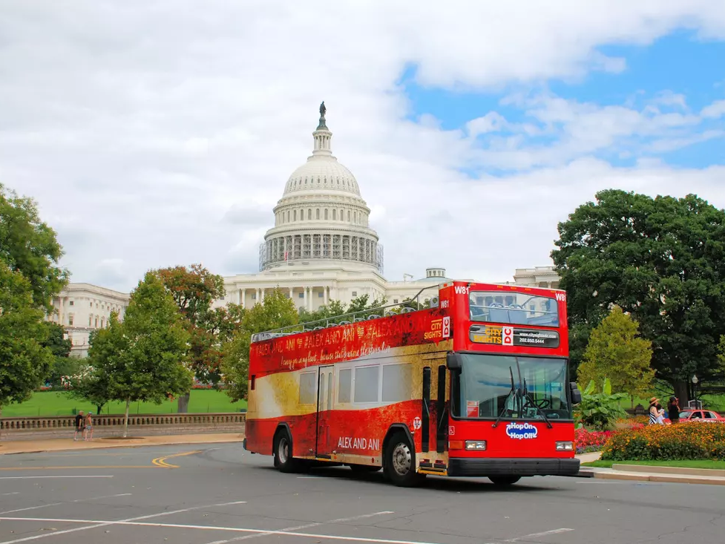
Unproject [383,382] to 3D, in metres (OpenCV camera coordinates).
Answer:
(0.44, 2.34, 19.09)

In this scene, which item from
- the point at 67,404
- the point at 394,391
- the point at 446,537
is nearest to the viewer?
the point at 446,537

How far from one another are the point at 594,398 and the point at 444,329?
56.2 feet

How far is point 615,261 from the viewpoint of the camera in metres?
56.3

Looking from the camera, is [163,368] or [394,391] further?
[163,368]

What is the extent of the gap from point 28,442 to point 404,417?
30.4 meters

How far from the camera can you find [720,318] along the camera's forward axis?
178 ft

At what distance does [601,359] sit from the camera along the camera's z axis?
49575 millimetres

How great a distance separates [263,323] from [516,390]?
45.4 meters

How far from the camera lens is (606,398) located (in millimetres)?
32923

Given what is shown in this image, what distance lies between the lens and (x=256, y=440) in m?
25.5

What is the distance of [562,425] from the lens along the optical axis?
679 inches

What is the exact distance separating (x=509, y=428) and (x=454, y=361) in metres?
1.75

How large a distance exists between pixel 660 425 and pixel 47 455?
75.7 ft

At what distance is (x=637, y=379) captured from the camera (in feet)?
163

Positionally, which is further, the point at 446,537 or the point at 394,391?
the point at 394,391

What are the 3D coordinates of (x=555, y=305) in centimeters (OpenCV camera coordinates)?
(386, 67, 1799)

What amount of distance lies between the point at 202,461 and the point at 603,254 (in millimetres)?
35295

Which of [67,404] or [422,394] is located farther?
[67,404]

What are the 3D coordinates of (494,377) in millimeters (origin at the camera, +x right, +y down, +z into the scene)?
(2488, 1985, 16931)

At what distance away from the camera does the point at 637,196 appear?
5900 cm

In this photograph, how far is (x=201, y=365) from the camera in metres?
67.7

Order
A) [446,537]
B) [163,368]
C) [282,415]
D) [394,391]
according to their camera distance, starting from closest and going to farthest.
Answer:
[446,537] < [394,391] < [282,415] < [163,368]
